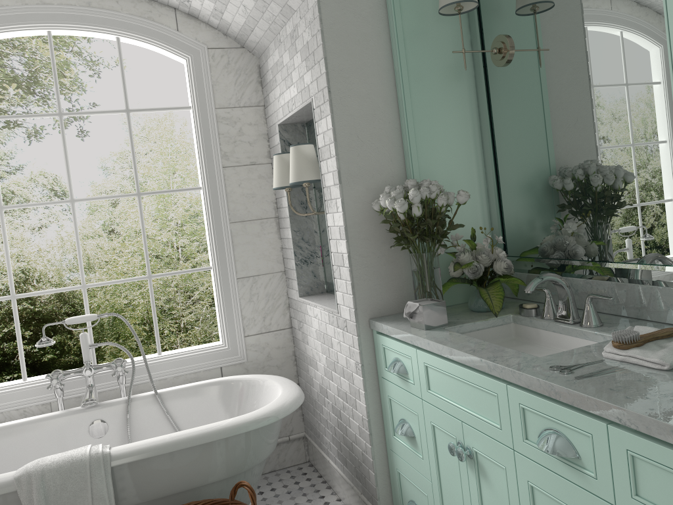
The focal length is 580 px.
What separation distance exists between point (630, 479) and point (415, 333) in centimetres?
108

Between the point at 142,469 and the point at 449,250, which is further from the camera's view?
the point at 449,250

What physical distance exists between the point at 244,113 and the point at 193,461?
7.09 feet

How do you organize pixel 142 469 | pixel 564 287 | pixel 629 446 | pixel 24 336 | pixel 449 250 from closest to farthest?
pixel 629 446 → pixel 564 287 → pixel 142 469 → pixel 449 250 → pixel 24 336

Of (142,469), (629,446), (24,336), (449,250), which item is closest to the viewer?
(629,446)

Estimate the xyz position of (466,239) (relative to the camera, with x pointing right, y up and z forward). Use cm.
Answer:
(59, -5, 265)

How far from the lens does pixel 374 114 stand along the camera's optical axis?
284 cm

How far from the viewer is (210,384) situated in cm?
345

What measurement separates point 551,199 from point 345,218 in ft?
3.06

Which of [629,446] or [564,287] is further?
[564,287]

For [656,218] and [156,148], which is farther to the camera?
[156,148]

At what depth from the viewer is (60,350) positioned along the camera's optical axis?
26.5 ft

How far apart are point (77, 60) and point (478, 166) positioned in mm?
7082

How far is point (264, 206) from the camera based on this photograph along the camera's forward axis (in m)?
3.87

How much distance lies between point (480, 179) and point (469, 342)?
1082mm

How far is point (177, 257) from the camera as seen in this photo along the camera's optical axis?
8.61 metres

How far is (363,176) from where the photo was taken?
2.81 metres

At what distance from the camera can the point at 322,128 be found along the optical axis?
114 inches

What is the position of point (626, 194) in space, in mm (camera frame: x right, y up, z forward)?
(1091, 127, 2189)

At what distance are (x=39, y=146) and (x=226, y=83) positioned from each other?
5385mm

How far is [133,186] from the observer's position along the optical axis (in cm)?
841

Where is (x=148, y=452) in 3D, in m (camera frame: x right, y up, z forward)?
(-0.83, -0.98, 2.55)

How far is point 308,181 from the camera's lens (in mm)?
3040
